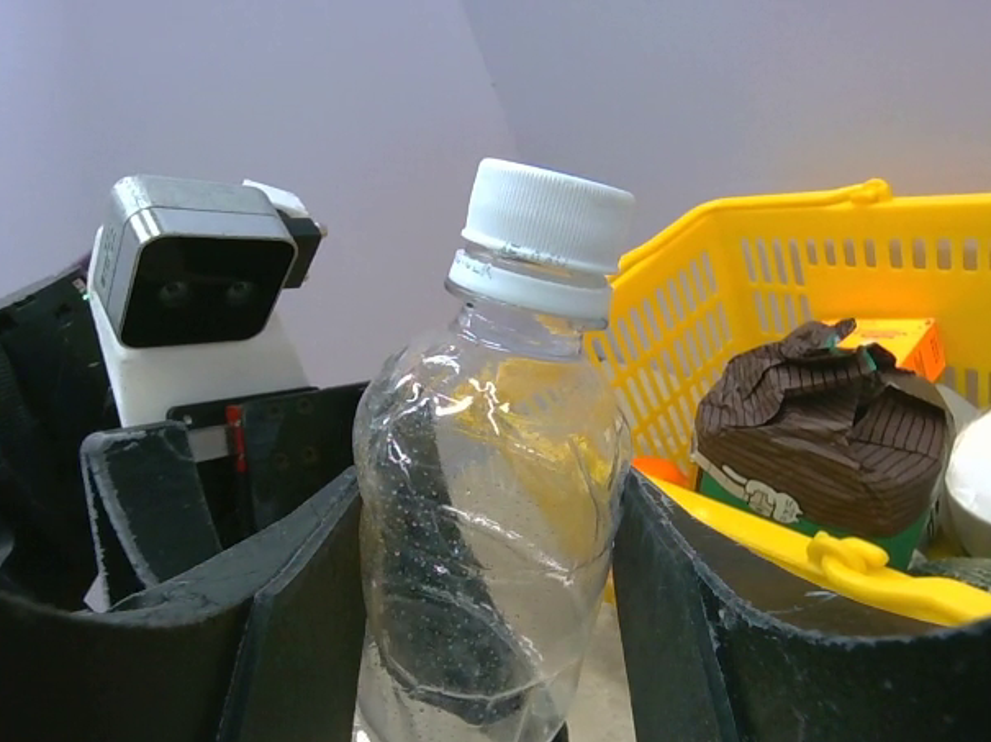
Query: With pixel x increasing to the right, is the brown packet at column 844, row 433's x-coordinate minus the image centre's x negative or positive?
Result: positive
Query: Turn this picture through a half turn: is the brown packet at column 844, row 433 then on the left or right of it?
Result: left
